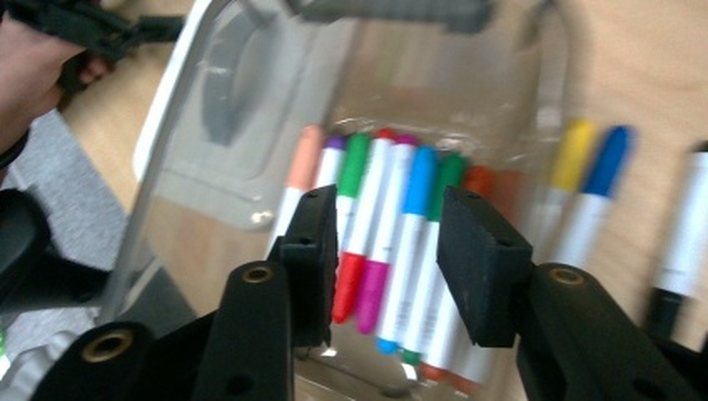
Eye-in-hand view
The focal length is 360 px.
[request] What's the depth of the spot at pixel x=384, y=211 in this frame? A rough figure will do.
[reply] 9 inches
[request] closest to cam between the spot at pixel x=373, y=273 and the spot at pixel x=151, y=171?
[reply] The spot at pixel x=151, y=171
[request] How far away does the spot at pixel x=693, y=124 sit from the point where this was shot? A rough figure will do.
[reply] 8 inches
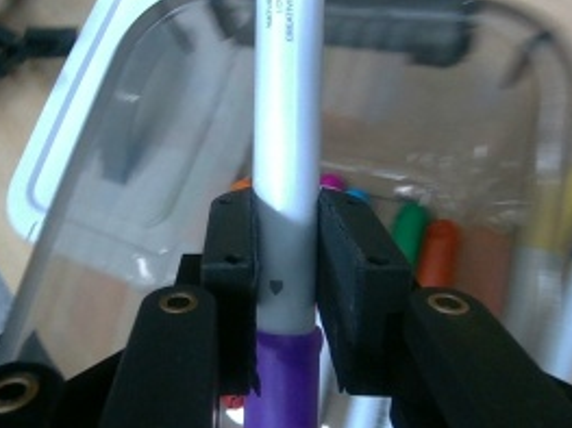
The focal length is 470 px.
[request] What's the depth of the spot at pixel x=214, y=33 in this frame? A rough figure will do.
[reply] 8 inches
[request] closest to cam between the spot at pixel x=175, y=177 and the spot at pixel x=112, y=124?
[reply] The spot at pixel x=112, y=124
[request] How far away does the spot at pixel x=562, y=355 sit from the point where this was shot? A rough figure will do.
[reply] 9 inches
